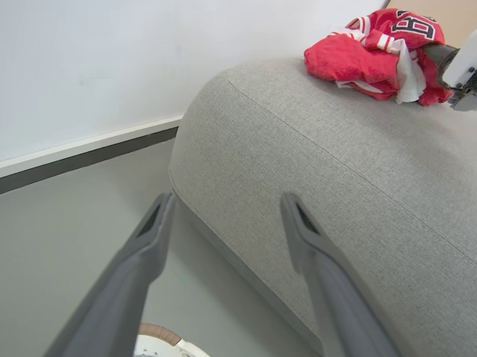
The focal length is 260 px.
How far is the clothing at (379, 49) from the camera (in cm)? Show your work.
Actual size ≈ 12.4 cm
Edges: (375, 97), (384, 9)
Size in pixels = √((384 − 375)² + (97 − 9)²) = 88 px
Depth = focal length × actual size ÷ size in pixels = 260 × 12.4 ÷ 88 = 36.6 cm
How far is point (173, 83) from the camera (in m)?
0.641
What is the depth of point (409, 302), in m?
0.268
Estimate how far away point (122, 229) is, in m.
0.516
